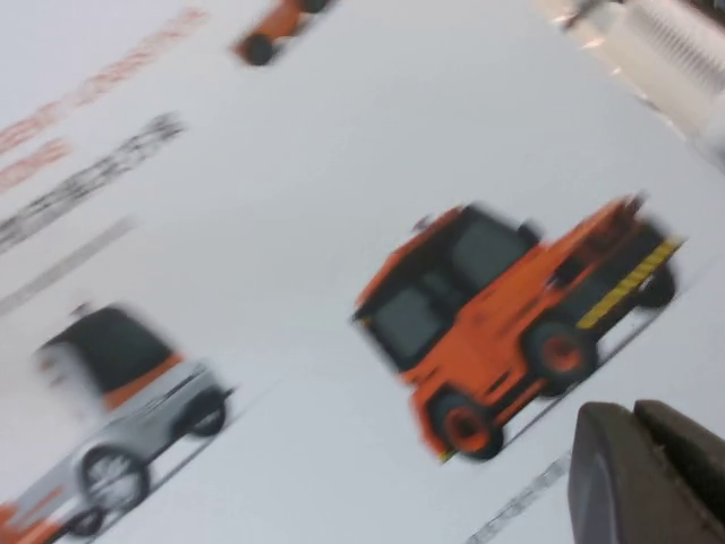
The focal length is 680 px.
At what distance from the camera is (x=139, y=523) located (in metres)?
0.228

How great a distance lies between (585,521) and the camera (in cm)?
10.5

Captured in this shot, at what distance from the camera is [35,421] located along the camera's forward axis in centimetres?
23.1

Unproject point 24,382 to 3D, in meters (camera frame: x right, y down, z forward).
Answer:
(-0.114, 0.035, 0.236)

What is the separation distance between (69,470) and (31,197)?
0.116m

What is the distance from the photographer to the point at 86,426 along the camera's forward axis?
238 millimetres

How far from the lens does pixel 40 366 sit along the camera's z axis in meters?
0.242

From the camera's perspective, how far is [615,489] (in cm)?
8.4

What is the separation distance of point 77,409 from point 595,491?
19.4 centimetres

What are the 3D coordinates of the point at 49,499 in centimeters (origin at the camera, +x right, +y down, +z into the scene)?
(-9.8, 6.9, 21.9)

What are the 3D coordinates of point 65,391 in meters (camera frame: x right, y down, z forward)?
(-0.103, 0.039, 0.241)

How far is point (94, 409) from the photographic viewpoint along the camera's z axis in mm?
242

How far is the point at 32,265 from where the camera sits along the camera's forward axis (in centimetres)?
26.3

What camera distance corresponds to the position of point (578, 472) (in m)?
0.111

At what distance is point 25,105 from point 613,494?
0.293 meters

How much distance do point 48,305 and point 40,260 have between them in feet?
0.068
